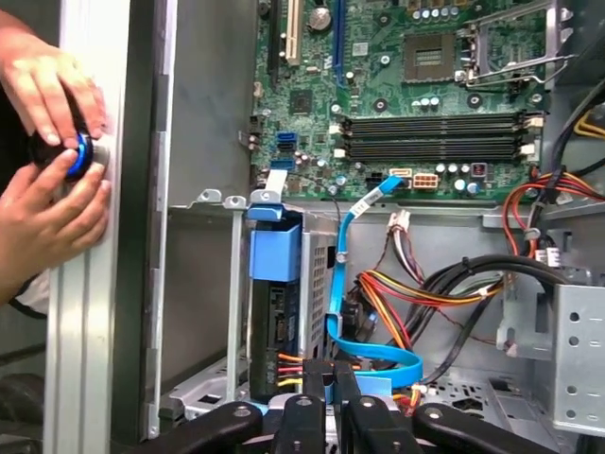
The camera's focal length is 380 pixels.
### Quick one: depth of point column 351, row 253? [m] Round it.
0.34

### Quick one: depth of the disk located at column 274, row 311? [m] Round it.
0.20

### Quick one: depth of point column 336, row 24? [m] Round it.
0.32

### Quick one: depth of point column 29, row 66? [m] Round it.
0.37

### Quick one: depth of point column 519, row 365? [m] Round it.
0.30

